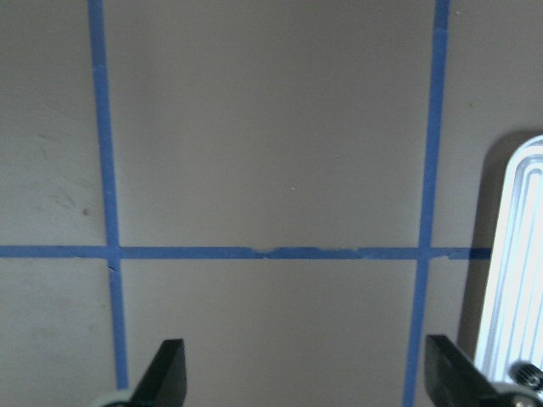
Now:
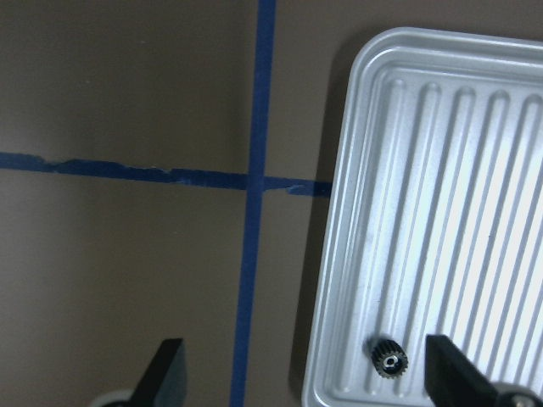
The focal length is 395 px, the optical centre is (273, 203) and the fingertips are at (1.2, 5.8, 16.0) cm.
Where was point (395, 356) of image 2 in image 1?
[537, 377]
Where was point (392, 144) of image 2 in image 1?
[535, 217]
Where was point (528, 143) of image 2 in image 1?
out of view
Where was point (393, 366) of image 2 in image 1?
[536, 384]
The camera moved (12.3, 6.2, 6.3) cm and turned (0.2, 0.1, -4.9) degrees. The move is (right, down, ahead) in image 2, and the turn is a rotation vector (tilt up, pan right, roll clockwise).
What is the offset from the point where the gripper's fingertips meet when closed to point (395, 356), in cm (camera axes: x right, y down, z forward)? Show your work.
Match in image 1: (537, 377)
Lens distortion: small
Corrected for the turn = (537, 377) rotated by (-0.2, -0.1, 4.9) degrees = (521, 400)
Shift in x = 521 - 395 = 126 px
Pixels from centre = 521 - 273 = 248 px
Depth = (focal length * move right - pixels from centre * move ahead) / shift = (395 * 12.3 - 248 * 6.3) / 126 = (4858.5 - 1562.4) / 126 = 3296.1 / 126 = 26.2 cm
Right of the camera = (x - centre x) * depth / focal length = (395 - 273) * 26.2 / 395 = 8.1 cm
Down from the camera = (y - centre y) * depth / focal length = (356 - 203) * 26.2 / 395 = 10.1 cm
From the fingertips = (right, down, depth) - fingertips = (8.1, 10.1, 26.2) - (1.2, 5.8, 16.0) = (6.9, 4.3, 10.2) cm
Is that point where the fingertips would close? no
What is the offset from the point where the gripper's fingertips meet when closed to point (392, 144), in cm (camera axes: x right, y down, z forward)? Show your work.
Match in image 1: (535, 217)
Lens distortion: small
Corrected for the turn = (535, 217) rotated by (-0.2, -0.1, 4.9) degrees = (532, 241)
Shift in x = 532 - 392 = 140 px
Pixels from centre = 532 - 273 = 259 px
Depth = (focal length * move right - pixels from centre * move ahead) / shift = (395 * 12.3 - 259 * 6.3) / 140 = (4858.5 - 1631.7) / 140 = 3226.8 / 140 = 23.0 cm
Right of the camera = (x - centre x) * depth / focal length = (392 - 273) * 23.0 / 395 = 6.9 cm
Down from the camera = (y - centre y) * depth / focal length = (144 - 203) * 23.0 / 395 = -3.4 cm
From the fingertips = (right, down, depth) - fingertips = (6.9, -3.4, 23.0) - (1.2, 5.8, 16.0) = (5.7, -9.2, 7.0) cm
Is that point where the fingertips would close? no
